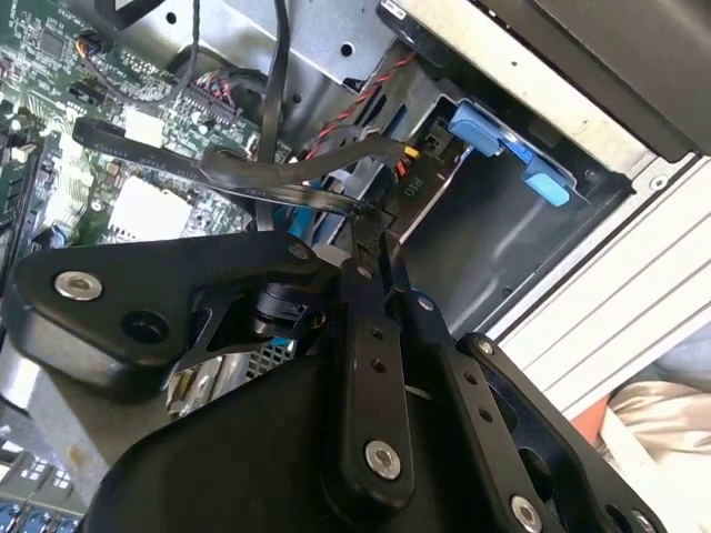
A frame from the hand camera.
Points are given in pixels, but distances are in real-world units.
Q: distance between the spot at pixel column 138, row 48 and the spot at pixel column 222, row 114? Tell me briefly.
approx 6.0 centimeters
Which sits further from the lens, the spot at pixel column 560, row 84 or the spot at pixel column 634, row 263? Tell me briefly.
That would be the spot at pixel column 634, row 263.
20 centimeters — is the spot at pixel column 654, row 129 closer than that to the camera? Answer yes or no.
yes
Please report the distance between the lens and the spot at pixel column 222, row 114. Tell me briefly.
It's roughly 26.6 centimeters from the lens.
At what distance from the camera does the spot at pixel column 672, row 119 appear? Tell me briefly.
That's 12.1 centimeters.
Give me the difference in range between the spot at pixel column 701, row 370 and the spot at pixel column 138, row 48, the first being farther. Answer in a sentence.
The spot at pixel column 701, row 370 is farther by 39.2 centimeters.
